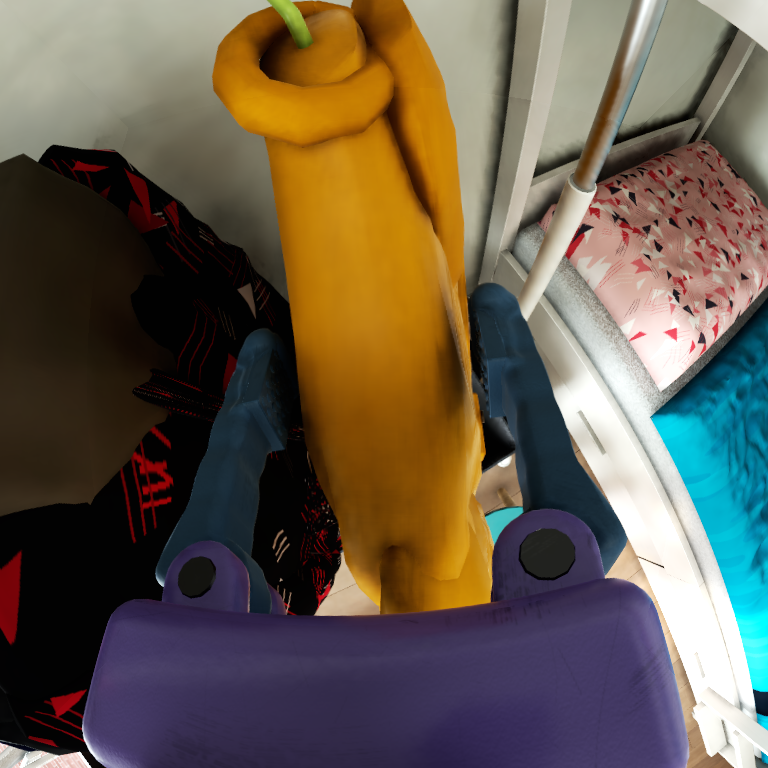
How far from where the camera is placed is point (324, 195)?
0.322 feet

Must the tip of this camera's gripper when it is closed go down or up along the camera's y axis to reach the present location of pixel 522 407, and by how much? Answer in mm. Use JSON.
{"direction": "down", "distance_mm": 21}

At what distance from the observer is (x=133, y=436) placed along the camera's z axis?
19.2 centimetres

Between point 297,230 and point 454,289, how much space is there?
5.95 inches

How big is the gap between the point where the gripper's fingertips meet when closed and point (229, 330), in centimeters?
25.7

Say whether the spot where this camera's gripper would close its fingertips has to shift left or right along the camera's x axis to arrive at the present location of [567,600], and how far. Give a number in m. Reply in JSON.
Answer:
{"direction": "right", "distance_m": 0.024}

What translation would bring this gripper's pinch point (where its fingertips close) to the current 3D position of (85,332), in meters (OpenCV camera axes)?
(-0.153, -0.012, 0.018)

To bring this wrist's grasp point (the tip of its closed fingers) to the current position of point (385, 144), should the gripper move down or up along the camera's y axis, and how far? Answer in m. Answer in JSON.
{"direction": "up", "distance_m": 0.057}

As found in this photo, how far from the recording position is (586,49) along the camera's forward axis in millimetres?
466

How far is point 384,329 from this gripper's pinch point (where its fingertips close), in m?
0.032

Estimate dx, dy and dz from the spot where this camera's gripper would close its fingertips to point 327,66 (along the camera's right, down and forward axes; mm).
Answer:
(-14, -78, -52)

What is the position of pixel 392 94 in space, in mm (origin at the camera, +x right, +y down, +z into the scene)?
(3, -89, 92)

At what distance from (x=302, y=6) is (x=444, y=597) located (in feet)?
0.785

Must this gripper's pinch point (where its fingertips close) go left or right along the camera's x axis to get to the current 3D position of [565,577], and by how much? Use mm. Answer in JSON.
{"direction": "right", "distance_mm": 30}

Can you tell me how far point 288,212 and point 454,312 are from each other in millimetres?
86

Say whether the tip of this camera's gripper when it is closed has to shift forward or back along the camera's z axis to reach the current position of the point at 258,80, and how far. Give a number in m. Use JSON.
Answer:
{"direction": "back", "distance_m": 0.061}

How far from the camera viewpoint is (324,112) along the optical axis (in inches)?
3.10

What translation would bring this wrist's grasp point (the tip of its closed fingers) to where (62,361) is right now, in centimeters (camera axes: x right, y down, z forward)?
(-15.2, 0.4, 0.0)

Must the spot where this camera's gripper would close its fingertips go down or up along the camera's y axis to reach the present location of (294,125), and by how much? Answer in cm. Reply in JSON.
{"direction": "up", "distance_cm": 5.0}

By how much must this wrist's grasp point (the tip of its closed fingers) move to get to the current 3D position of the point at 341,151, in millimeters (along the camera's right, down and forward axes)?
(-10, -51, -42)
